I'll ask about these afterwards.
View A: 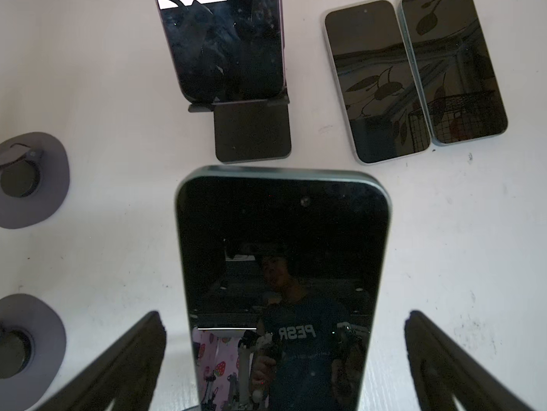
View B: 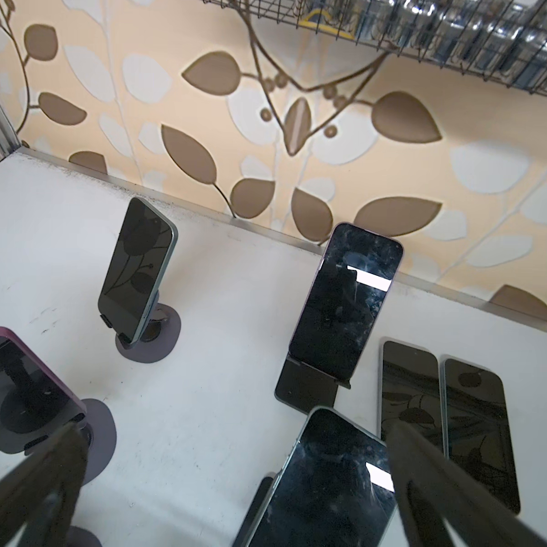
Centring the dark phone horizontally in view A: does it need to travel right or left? left
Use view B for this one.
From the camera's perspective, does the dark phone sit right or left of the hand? right
